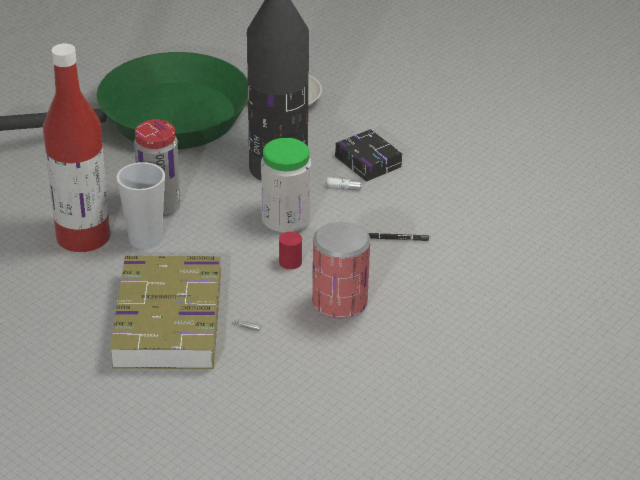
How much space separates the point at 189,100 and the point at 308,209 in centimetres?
37.9

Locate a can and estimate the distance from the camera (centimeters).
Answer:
(340,269), 186.0 centimeters

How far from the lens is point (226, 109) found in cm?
230.5

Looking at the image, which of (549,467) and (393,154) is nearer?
(549,467)

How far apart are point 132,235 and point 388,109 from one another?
1.703 feet

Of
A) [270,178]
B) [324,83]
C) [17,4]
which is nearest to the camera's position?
[270,178]

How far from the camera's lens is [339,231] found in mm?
1884

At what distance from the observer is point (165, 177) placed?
6.695 feet

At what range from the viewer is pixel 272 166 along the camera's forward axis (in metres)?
1.99

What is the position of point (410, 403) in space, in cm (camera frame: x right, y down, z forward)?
(11.1, 20.1, 179.1)

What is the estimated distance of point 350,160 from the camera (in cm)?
217.6

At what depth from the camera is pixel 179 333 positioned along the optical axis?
1.84m

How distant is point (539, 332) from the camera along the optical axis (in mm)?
1899

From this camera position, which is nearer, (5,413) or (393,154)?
(5,413)

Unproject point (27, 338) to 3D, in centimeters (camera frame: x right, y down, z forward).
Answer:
(-37.7, 12.7, 187.6)

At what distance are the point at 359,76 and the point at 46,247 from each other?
64.4cm

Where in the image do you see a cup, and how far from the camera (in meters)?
(142, 203), 1.968 meters

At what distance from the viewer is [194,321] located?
6.092 feet

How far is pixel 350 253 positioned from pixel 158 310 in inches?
10.18
